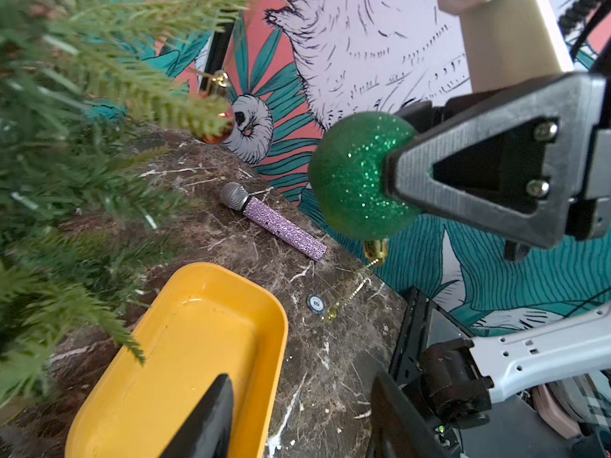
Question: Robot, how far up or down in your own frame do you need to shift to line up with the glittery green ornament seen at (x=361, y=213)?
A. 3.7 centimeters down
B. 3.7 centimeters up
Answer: B

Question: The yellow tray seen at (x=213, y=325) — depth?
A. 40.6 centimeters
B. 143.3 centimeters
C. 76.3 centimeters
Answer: A

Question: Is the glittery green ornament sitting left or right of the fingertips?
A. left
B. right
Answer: B

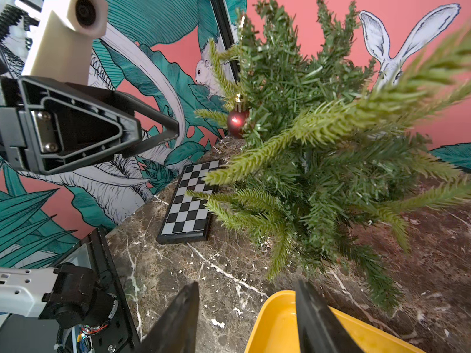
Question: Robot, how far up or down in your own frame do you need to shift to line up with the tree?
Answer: 0.9 centimeters up

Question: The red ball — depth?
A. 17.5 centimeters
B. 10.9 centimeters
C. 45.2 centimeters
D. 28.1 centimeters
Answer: A

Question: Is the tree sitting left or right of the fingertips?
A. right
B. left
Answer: A

